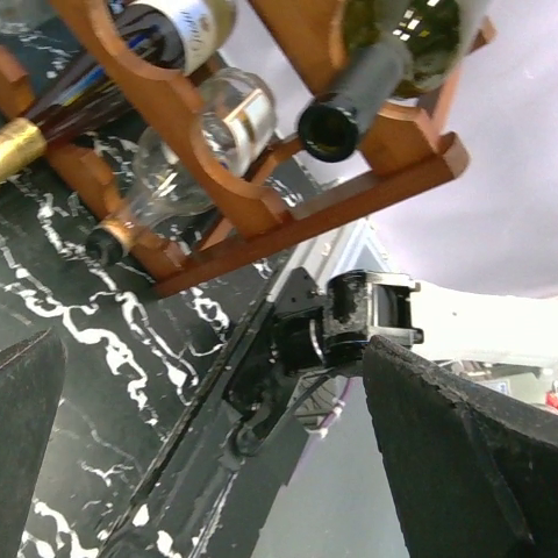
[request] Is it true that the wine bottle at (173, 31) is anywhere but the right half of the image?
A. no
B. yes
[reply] B
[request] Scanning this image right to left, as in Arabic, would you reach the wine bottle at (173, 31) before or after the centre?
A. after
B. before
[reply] A
